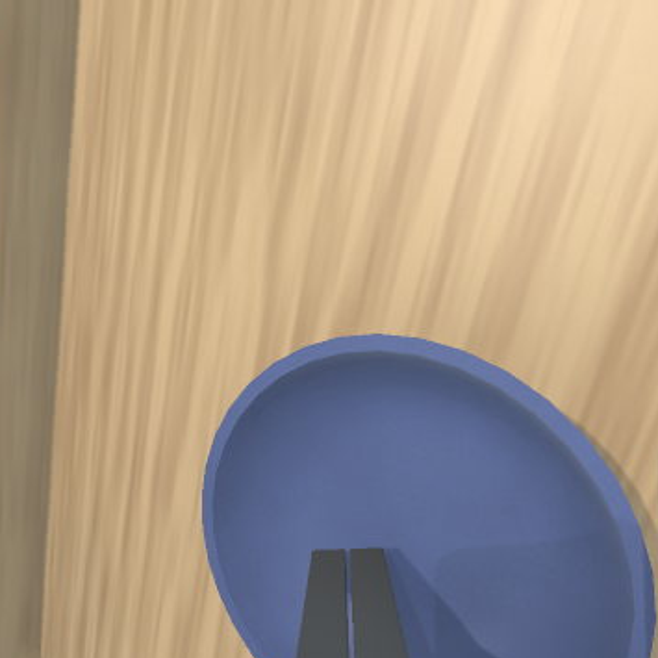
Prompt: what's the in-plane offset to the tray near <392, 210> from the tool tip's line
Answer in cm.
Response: 0.9 to the right / 7.3 up

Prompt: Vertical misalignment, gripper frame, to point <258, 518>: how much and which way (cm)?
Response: 0.4 up

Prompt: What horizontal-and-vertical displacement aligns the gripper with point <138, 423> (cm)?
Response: 5.9 to the left / 1.2 up

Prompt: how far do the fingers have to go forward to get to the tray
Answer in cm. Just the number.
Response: 2.1

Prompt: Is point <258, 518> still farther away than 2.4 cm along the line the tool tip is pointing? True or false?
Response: false

